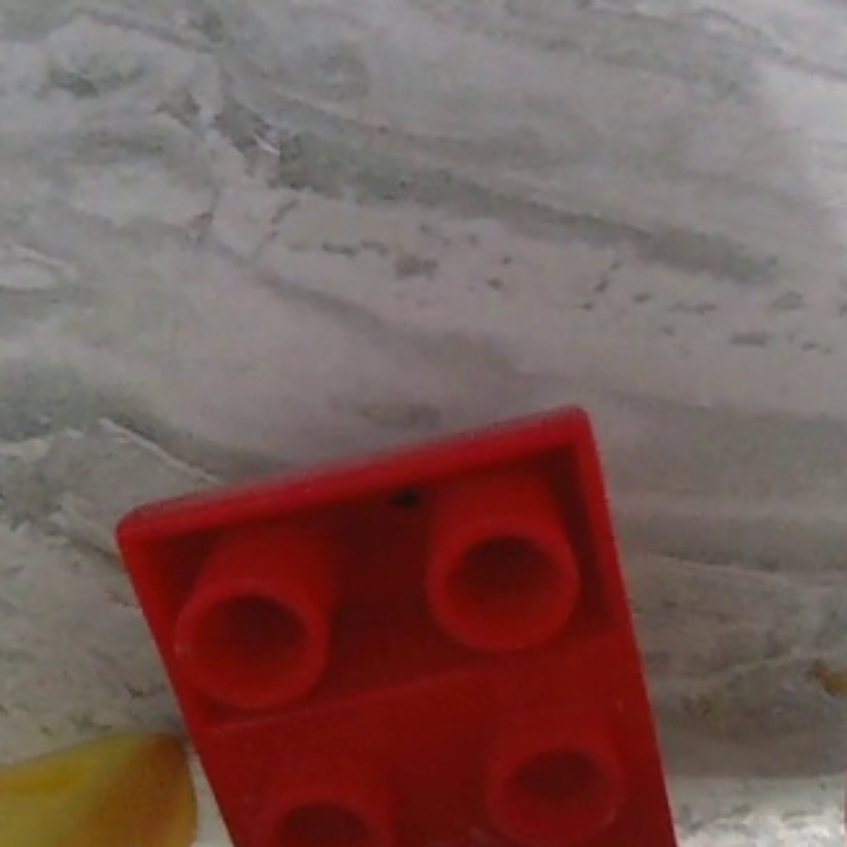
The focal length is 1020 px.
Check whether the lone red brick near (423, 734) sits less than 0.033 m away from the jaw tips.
yes
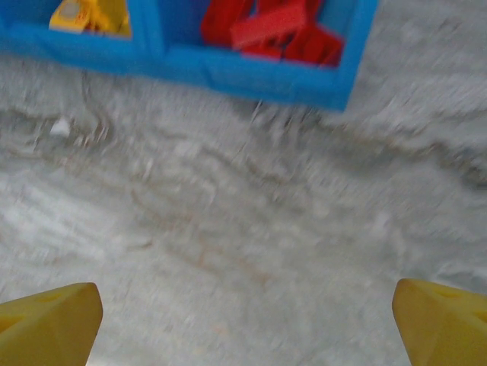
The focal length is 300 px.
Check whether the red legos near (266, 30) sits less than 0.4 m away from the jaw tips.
yes
